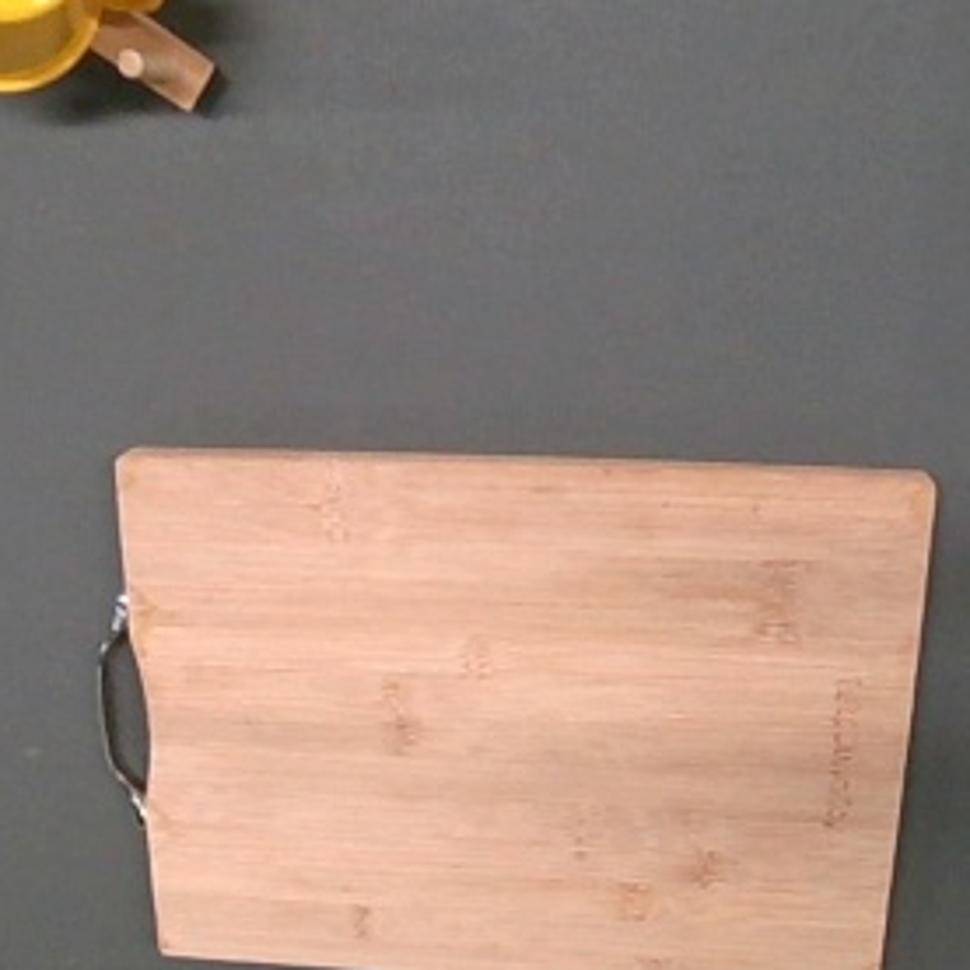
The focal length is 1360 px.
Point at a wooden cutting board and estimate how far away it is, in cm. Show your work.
Position in the image: (506, 719)
Edge pixels: (145, 705), (908, 737)
Apparent span = √((908 - 145)² + (737 - 705)²) = 764 px
Real span ≈ 32.6 cm
Distance from the camera = focal length × real span / apparent span = 1360 × 32.6 / 764 = 58.0 cm
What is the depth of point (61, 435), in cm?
57.0
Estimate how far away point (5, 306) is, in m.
0.555
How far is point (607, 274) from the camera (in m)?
0.528
